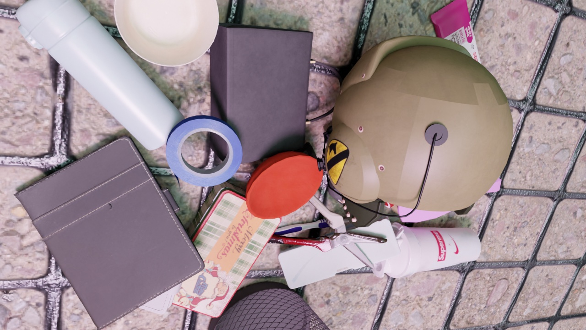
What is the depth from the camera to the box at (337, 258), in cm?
70.5
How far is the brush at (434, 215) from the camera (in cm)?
78.9
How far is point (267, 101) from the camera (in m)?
0.558
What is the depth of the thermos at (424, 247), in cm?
79.7
